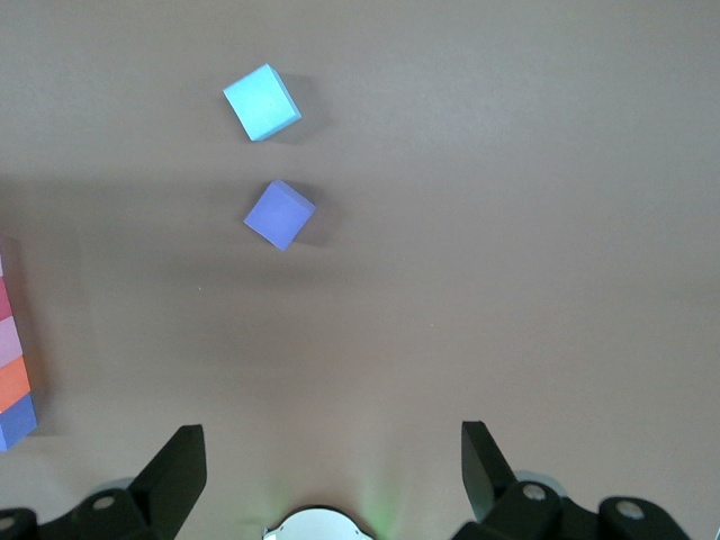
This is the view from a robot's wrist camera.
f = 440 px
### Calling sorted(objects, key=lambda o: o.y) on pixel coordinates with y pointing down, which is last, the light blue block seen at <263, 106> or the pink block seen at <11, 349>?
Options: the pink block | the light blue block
the pink block

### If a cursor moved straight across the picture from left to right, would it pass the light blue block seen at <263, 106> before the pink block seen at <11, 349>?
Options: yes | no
no

